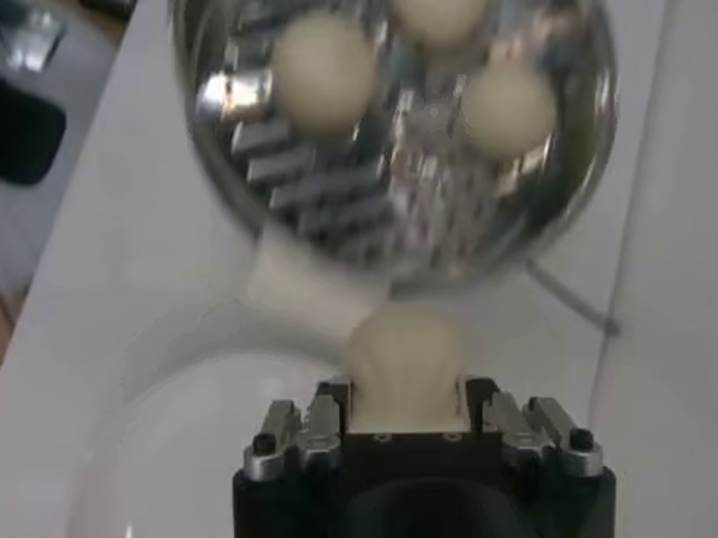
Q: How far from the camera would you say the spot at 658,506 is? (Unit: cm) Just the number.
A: 44
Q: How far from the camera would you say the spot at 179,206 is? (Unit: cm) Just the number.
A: 47
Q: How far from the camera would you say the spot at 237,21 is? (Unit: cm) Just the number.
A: 35
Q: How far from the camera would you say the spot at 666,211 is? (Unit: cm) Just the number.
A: 55
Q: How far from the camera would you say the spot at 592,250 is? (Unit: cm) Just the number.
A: 56
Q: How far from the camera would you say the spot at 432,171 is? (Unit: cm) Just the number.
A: 37
